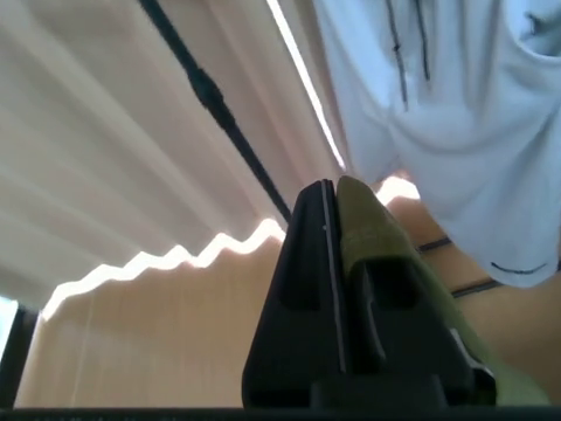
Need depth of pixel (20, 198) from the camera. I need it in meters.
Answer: around 1.062 m
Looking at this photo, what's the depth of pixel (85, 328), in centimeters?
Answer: around 152.3 cm
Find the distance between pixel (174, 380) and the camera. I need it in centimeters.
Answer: around 129.4 cm
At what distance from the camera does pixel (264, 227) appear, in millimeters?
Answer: around 1420 mm
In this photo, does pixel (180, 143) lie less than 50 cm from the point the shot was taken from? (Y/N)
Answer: N
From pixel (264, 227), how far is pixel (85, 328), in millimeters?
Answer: around 809 mm
